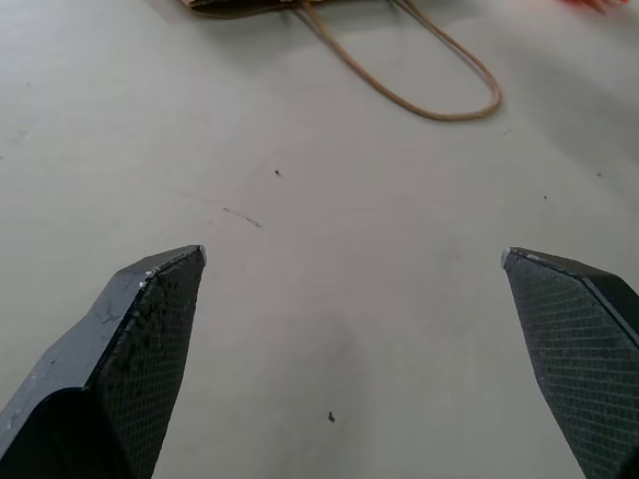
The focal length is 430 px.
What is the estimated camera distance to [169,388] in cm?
7.6

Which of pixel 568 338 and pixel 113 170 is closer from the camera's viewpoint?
pixel 568 338

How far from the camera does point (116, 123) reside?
154mm

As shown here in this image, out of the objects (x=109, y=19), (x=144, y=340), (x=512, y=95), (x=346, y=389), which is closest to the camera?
(x=144, y=340)

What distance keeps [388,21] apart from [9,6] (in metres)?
0.191

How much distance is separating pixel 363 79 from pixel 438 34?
84mm

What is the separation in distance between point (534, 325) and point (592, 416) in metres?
0.022

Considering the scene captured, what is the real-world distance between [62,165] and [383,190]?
117mm

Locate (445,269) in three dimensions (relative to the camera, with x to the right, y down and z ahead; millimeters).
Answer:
(47, 11, 162)

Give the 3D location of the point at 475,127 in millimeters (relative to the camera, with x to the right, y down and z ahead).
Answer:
(80, -58, 221)

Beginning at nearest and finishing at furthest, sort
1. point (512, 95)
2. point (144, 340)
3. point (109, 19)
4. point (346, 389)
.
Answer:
point (144, 340), point (346, 389), point (109, 19), point (512, 95)

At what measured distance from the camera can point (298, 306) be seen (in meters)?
0.136

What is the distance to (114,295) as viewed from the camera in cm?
6.9

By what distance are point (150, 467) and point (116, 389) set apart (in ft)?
0.059

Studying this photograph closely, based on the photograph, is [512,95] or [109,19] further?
[512,95]

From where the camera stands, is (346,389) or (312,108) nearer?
(346,389)

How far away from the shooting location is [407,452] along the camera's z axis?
12.1 centimetres

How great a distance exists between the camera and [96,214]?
13.2 cm

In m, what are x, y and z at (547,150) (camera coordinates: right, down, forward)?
(0.123, -0.048, 0.231)

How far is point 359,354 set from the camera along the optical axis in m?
0.134

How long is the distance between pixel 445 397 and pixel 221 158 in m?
0.113

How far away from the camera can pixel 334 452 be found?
0.115m

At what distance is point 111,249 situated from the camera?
0.418 feet
